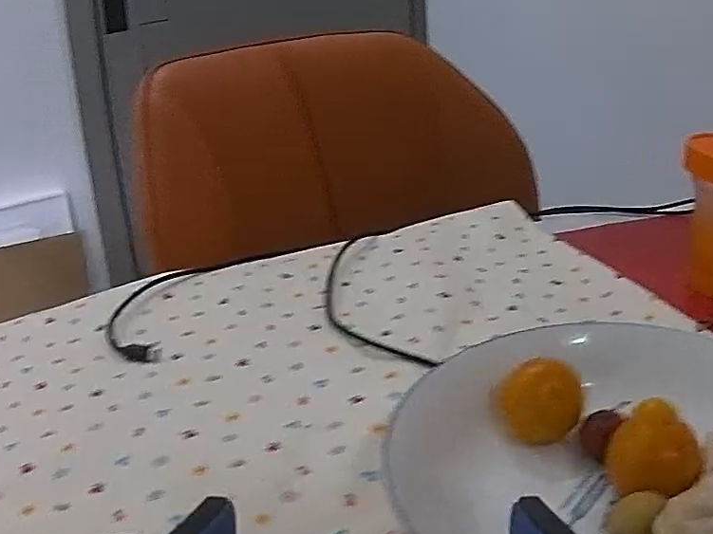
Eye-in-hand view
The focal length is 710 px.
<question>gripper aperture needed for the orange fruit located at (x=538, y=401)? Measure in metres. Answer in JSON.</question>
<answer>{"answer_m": 0.040}</answer>
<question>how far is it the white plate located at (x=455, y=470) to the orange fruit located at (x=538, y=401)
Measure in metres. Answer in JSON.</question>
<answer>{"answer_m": 0.051}</answer>
